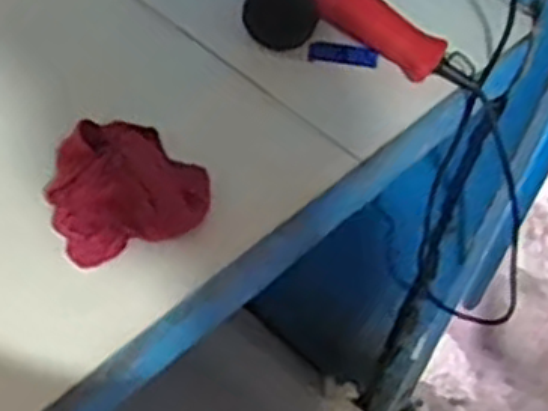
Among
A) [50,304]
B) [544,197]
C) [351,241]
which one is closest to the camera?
[50,304]

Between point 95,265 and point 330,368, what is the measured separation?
0.96 meters

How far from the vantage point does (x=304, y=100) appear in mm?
886

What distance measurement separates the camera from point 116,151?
75.6cm

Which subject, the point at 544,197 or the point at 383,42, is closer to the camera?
the point at 383,42

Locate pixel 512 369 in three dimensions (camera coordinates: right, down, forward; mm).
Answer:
(414, 286, 1748)

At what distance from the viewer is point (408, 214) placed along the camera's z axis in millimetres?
1265

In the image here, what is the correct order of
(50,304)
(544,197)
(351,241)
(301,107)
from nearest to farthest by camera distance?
(50,304), (301,107), (351,241), (544,197)

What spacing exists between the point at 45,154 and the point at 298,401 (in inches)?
35.69

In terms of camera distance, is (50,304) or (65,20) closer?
(50,304)

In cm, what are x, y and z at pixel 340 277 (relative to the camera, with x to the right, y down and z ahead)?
(9.7, 10.6, 144.7)

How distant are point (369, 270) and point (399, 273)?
4.4 centimetres

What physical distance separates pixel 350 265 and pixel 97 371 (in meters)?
0.74

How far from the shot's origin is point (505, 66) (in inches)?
39.57

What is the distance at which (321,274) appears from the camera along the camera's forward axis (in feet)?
4.80

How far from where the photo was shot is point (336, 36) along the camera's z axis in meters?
0.94

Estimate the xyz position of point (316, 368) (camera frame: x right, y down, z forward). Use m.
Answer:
(0.071, 0.276, 1.670)

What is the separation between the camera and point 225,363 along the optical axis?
61.79 inches

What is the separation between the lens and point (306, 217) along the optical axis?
819mm

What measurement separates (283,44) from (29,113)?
0.26 meters

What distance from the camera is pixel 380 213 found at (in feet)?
4.21

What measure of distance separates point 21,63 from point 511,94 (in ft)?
1.66

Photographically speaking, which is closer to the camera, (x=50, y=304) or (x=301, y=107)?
(x=50, y=304)
